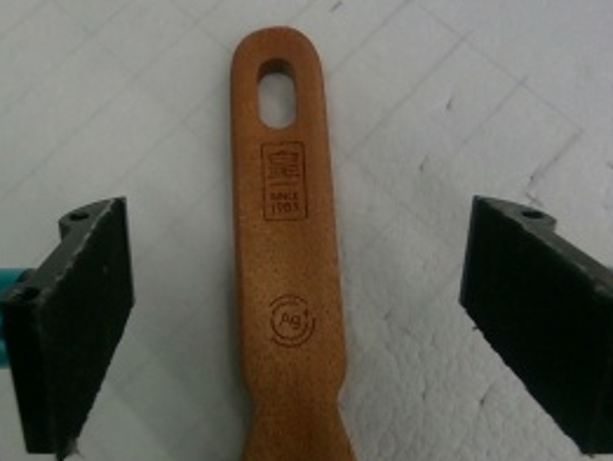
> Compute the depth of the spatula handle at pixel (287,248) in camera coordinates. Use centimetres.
approx. 12.2 cm
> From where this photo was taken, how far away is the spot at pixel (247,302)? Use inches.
approx. 4.7 in
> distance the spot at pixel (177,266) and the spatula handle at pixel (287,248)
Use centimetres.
approx. 3.0 cm
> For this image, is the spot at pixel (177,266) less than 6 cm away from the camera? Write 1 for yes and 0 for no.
0
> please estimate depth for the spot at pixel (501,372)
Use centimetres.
approx. 13.0 cm
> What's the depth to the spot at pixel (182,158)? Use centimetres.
approx. 13.5 cm
